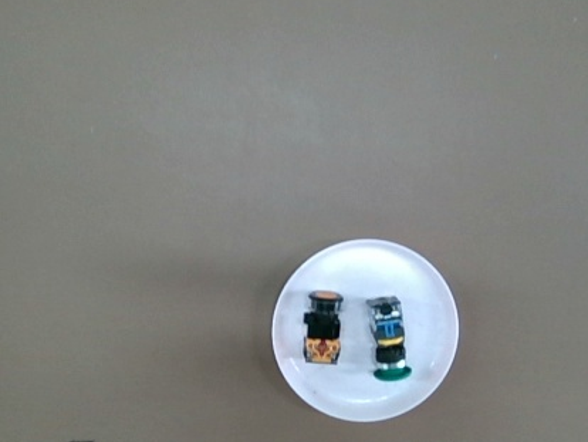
Q1. If I'm looking through this camera, how far away is the white plate at (x=367, y=267)? [m] Number only.
A1. 0.552

Q2. teleop here, will the white plate at (x=367, y=267) fit between the pads at 0.3 m open? Answer yes or no.
A2. Yes.

